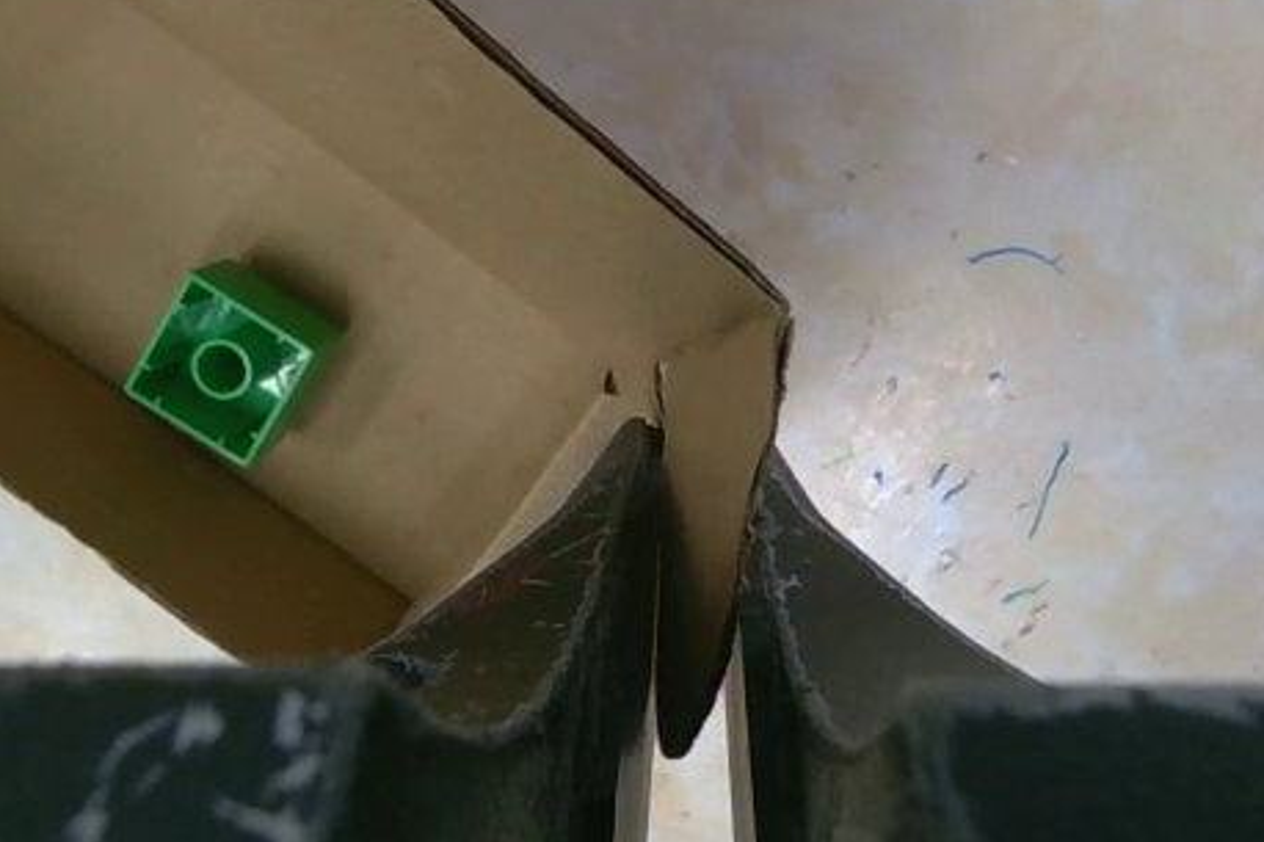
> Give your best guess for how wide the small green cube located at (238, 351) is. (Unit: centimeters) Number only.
3.3
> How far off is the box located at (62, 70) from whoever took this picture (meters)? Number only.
0.268
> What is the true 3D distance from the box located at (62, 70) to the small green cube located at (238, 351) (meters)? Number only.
0.076
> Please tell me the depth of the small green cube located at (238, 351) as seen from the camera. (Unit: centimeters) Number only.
26.6
